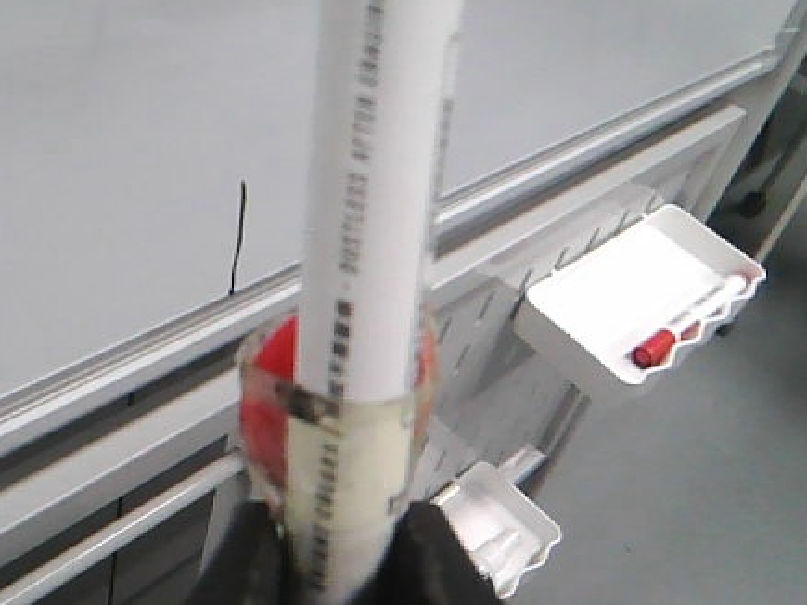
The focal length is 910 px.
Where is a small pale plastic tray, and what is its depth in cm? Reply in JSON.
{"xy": [596, 308], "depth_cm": 57.8}
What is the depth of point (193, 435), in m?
0.334
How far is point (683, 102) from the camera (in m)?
0.531
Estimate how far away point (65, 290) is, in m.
0.243
